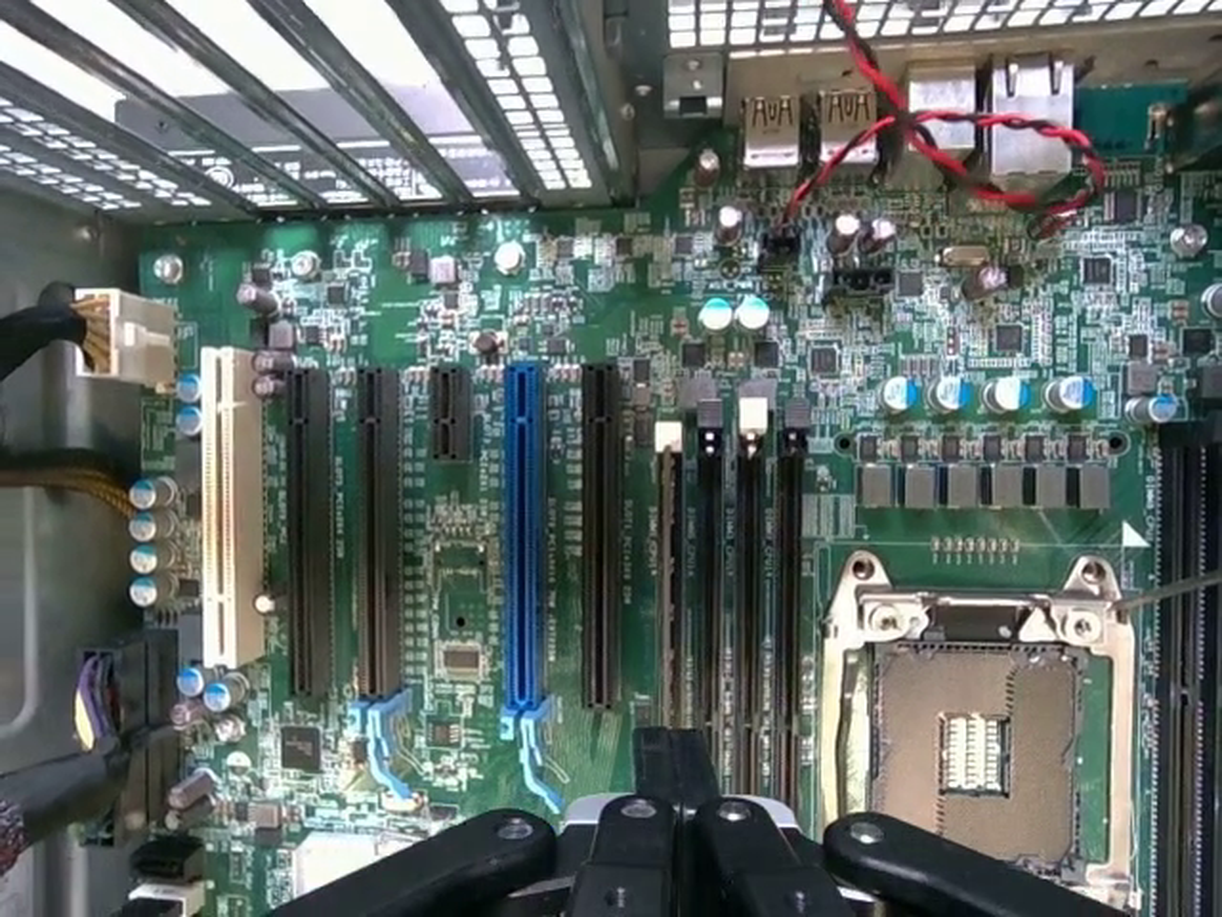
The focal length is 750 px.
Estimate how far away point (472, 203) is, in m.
0.20
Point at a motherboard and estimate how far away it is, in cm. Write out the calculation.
Pixel: (537, 486)
Opposite edges: (149, 505), (1182, 501)
Size in pixels = √((1182 - 149)² + (505 - 501)²) = 1033 px
Actual size ≈ 27.1 cm
Distance from the camera = focal length · actual size / size in pixels = 750 · 27.1 / 1033 = 19.7 cm
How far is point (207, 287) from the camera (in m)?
0.21
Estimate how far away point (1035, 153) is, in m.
0.16
